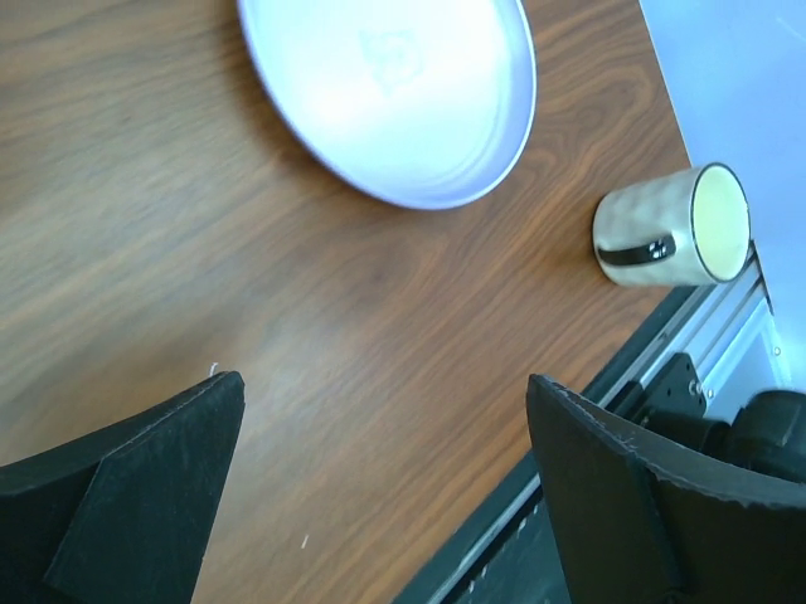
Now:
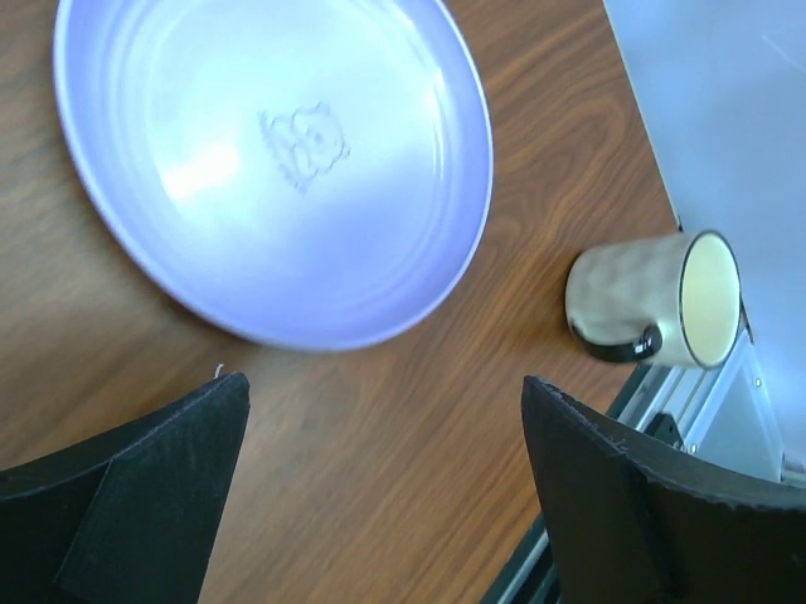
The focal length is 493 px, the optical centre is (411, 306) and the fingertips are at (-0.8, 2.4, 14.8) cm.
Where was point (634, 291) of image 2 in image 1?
[652, 210]
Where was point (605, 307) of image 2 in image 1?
[626, 228]
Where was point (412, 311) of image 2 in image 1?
[467, 192]
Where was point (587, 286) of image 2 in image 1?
[612, 213]
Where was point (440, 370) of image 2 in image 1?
[484, 261]
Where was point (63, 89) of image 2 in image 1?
out of view
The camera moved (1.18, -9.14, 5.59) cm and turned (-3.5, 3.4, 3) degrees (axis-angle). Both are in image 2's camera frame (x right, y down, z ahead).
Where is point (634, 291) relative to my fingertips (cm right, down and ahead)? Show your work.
Same point in image 1: (652, 210)
Lens distortion: small
Corrected for the turn = (652, 210) rotated by (3.5, -3.4, -3) degrees = (614, 170)
Shift in y = 170 - 291 = -121 px
Pixels from centre = 170 - 306 = -136 px
Depth = (focal length * move down - pixels from centre * move ahead) / shift = (493 * (-9.14) - (-136) * 5.59) / (-121) = (-4506.02 - (-760.24)) / (-121) = -3745.78 / (-121) = 31.0 cm
Right of the camera = (x - centre x) * depth / focal length = (634 - 411) * 31.0 / 493 = 14.0 cm
Down from the camera = (y - centre y) * depth / focal length = (291 - 306) * 31.0 / 493 = -0.9 cm
Offset = (right, down, depth) - fingertips = (14.0, -0.9, 31.0) - (-0.8, 2.4, 14.8) = (14.8, -3.3, 16.2) cm
If I closed now, would that point be between the fingertips? no
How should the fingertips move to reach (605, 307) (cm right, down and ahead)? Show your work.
Same point in image 1: (626, 228)
Lens distortion: small
Corrected for the turn = (626, 228) rotated by (3.5, -3.4, -3) degrees = (589, 189)
Shift in y = 189 - 307 = -118 px
Pixels from centre = 189 - 306 = -117 px
Depth = (focal length * move down - pixels from centre * move ahead) / shift = (493 * (-9.14) - (-117) * 5.59) / (-118) = (-4506.02 - (-654.03)) / (-118) = -3851.99 / (-118) = 32.6 cm
Right of the camera = (x - centre x) * depth / focal length = (605 - 411) * 32.6 / 493 = 12.8 cm
Down from the camera = (y - centre y) * depth / focal length = (307 - 306) * 32.6 / 493 = 0.1 cm
Offset = (right, down, depth) - fingertips = (12.8, 0.1, 32.6) - (-0.8, 2.4, 14.8) = (13.6, -2.3, 17.8) cm
If I closed now, would that point be between the fingertips? no
